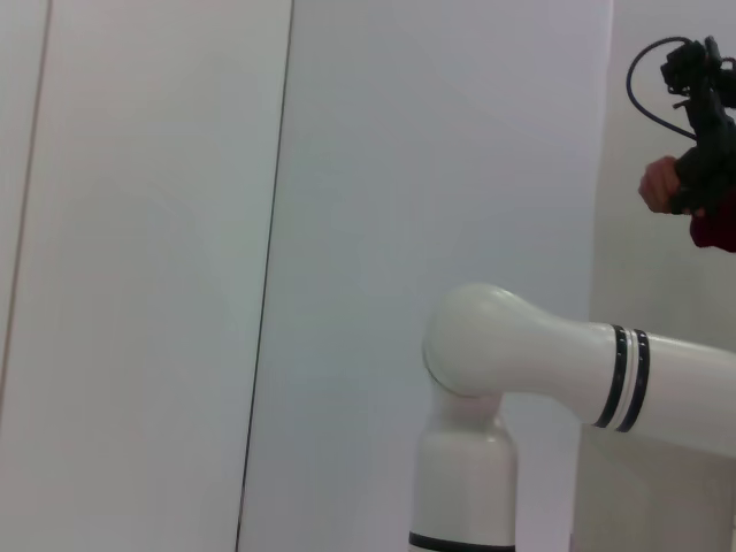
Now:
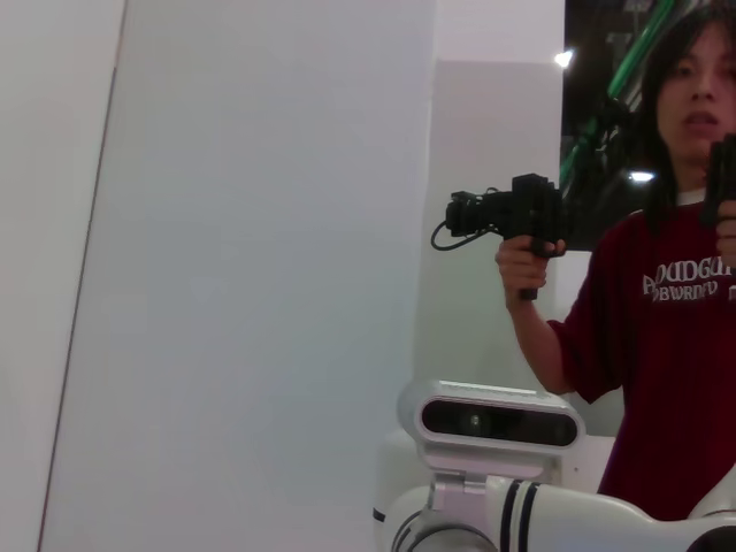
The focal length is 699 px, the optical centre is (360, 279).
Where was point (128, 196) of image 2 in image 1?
[315, 122]
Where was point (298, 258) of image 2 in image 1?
[475, 176]
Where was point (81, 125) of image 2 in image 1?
[272, 58]
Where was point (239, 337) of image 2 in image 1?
[418, 254]
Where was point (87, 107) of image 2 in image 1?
[277, 40]
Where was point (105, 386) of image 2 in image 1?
[301, 298]
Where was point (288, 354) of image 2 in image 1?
[465, 271]
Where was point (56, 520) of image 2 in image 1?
[265, 411]
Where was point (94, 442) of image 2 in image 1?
[294, 346]
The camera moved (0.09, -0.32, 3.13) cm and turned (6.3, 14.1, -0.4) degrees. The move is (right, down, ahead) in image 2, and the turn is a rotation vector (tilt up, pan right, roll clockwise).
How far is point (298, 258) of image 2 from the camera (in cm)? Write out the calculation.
In image 1: (475, 176)
Lens distortion: small
Corrected for the turn = (475, 176) rotated by (-6.3, -14.1, 0.4) degrees = (302, 255)
Shift in x = 302 - 298 = 4 px, too small to triangulate
Depth ~ 78.9 cm
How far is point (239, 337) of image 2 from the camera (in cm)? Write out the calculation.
In image 1: (418, 254)
Lens distortion: small
Corrected for the turn = (418, 254) rotated by (-6.3, -14.1, 0.4) degrees = (244, 331)
Shift in y = 331 - 337 = -6 px, too small to triangulate
Depth ~ 77.0 cm
